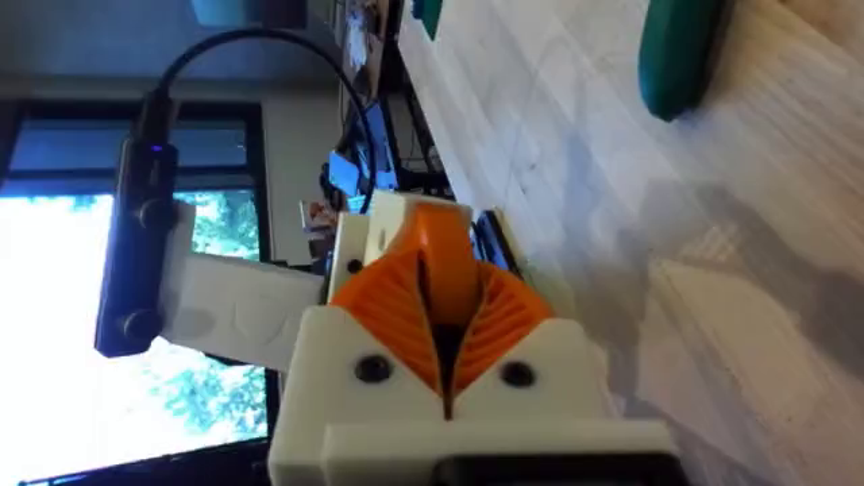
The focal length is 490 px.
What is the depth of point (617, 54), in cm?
32.4
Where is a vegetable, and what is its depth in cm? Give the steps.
Location: (678, 56)
Edges: (639, 49), (711, 64)
Size in pixels = sqrt((711 - 639)^2 + (64 - 49)^2) = 74 px
Actual size: about 3.7 cm
Distance = focal length * actual size / size in pixels = 490 * 3.7 / 74 = 24.5 cm
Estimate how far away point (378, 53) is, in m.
1.21
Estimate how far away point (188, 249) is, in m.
0.27
